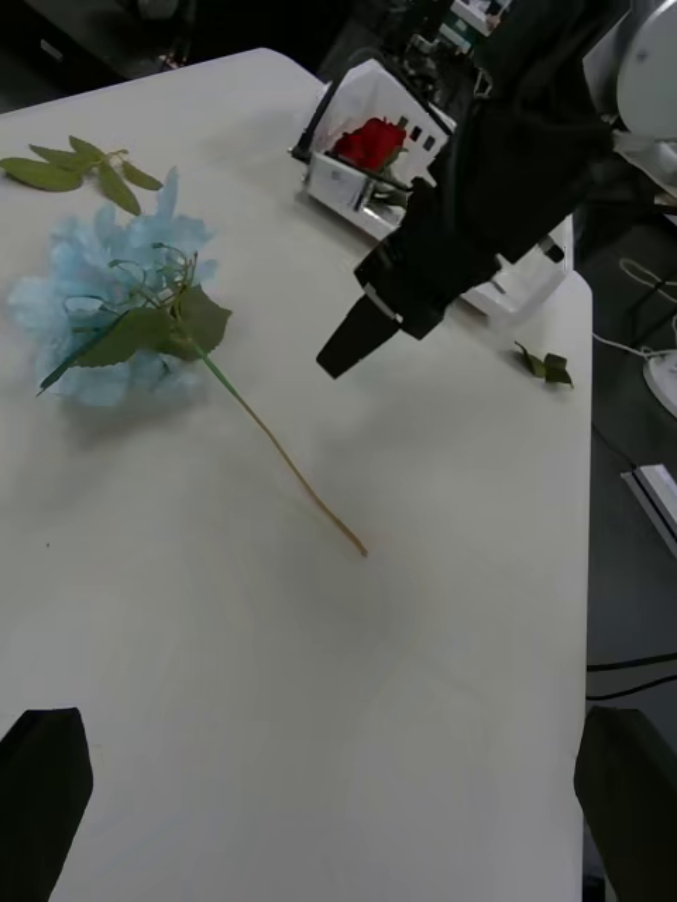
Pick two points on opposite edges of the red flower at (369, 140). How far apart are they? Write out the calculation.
True span ~ 7.6 cm
Edge pixels: (351, 131), (397, 156)
Span in pixels = sqrt((397 - 351)**2 + (156 - 131)**2) = 52 px
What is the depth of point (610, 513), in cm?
203.1
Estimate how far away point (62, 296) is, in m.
0.357
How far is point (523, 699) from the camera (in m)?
0.425
